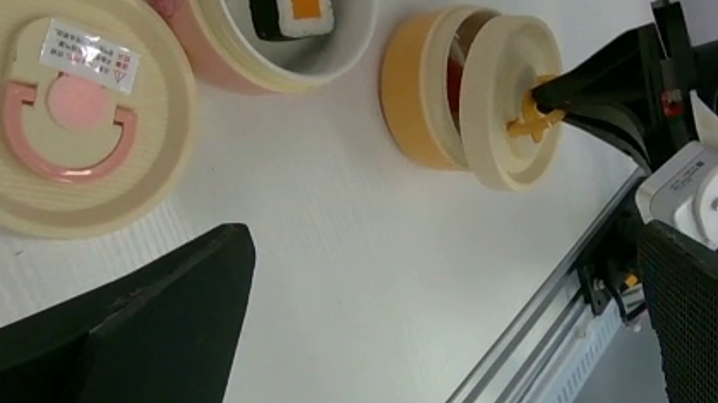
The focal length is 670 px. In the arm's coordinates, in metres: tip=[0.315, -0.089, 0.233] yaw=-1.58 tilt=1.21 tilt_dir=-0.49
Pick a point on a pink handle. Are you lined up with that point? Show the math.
Pink handle: at (21, 93)
Spot straight below the gripper: (73, 232)
Gap right in the image ~ -0.024 m
Gap up in the image ~ 0.057 m
Image right, in the arm's axes = (cos(yaw), sin(yaw)) = (cos(-1.58), sin(-1.58)) = (-0.009, -1.000)
Image up, in the arm's axes = (-sin(yaw), cos(yaw)) = (1.000, -0.009)
Move = gap right * image right + gap up * image up = -0.024 * (-0.009, -1.000) + 0.057 * (1.000, -0.009) = (0.057, 0.023) m
Target = tip + move = (0.315, -0.089) + (0.057, 0.023) = (0.372, -0.066) m
Distance to move = sqrt(0.057**2 + 0.023**2) = 0.061 m
Lined up (within 0.02 m)? 0.061 >= 0.02, so no
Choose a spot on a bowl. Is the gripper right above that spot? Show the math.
Bowl: at (230, 57)
Spot straight below the gripper: (73, 232)
Gap right in the image ~ 0.056 m
Gap up in the image ~ 0.082 m
Image right, in the arm's axes = (cos(yaw), sin(yaw)) = (cos(-1.58), sin(-1.58)) = (-0.009, -1.000)
Image up, in the arm's axes = (-sin(yaw), cos(yaw)) = (1.000, -0.009)
Move = gap right * image right + gap up * image up = 0.056 * (-0.009, -1.000) + 0.082 * (1.000, -0.009) = (0.081, -0.057) m
Target = tip + move = (0.315, -0.089) + (0.081, -0.057) = (0.396, -0.146) m
Distance to move = sqrt(0.081**2 + (-0.057)**2) = 0.099 m
Lined up (within 0.02 m)? 0.099 >= 0.02, so no
